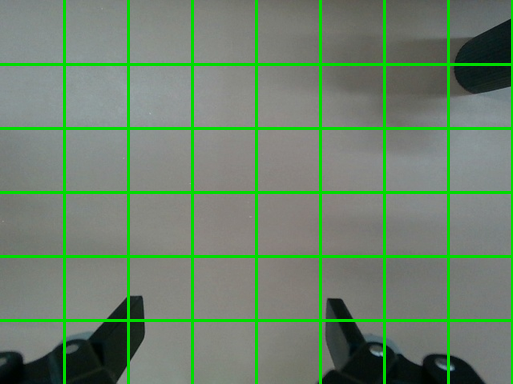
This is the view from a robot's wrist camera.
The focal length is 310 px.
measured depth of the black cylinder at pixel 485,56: 0.449 meters.
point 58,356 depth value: 0.099 meters.
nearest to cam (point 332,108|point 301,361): Point 332,108.
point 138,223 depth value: 0.590 meters.
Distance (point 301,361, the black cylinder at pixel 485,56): 0.633 meters.
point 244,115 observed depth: 0.557 meters.
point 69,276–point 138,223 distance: 0.184 meters.
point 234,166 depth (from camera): 0.573 meters.
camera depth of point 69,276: 0.609 meters.
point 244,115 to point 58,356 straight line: 0.498 meters.
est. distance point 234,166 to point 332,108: 0.207 meters.
